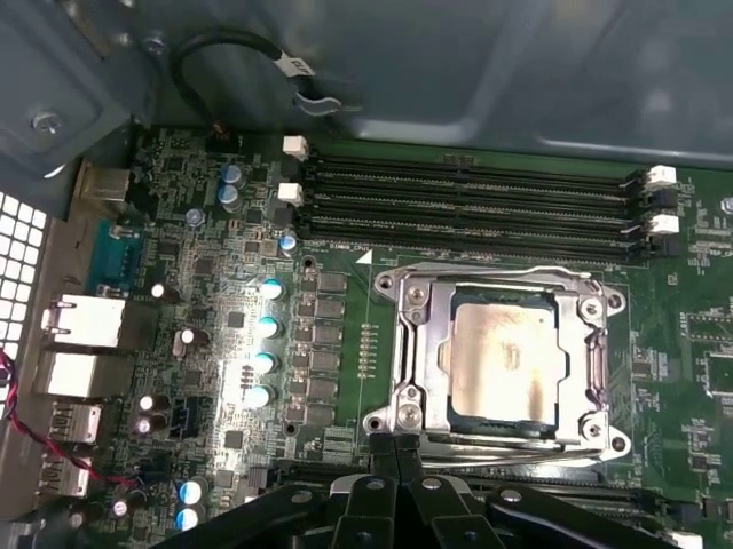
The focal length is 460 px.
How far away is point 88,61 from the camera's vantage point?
0.126m

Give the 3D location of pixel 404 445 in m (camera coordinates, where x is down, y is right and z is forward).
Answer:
(0.053, 0.013, 0.145)

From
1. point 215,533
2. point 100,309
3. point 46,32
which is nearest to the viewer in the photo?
point 215,533

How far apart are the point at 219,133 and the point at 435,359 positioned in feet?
0.408

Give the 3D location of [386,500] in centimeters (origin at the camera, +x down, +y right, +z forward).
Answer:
(5.1, 0.5, 10.4)

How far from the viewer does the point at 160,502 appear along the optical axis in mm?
169

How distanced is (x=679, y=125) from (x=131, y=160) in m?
0.223

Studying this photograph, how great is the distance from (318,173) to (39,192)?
0.325 feet

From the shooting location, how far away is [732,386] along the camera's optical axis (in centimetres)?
17.9

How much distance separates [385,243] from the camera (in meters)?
0.188

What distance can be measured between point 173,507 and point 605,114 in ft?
0.719

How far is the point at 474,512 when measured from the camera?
10.0cm

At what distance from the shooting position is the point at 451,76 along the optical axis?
6.23 inches

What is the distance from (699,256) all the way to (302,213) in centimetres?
16.6

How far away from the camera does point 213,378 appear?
7.00 inches

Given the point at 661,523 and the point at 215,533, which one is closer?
the point at 215,533

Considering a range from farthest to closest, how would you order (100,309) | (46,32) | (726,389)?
(726,389), (100,309), (46,32)

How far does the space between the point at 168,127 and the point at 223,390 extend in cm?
11.7

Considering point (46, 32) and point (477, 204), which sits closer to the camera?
point (46, 32)

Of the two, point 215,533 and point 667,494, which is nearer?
point 215,533

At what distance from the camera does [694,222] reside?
0.631ft

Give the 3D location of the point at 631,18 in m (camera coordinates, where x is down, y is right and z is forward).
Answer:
(-0.072, 0.074, 0.125)

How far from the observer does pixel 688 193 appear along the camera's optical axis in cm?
19.5
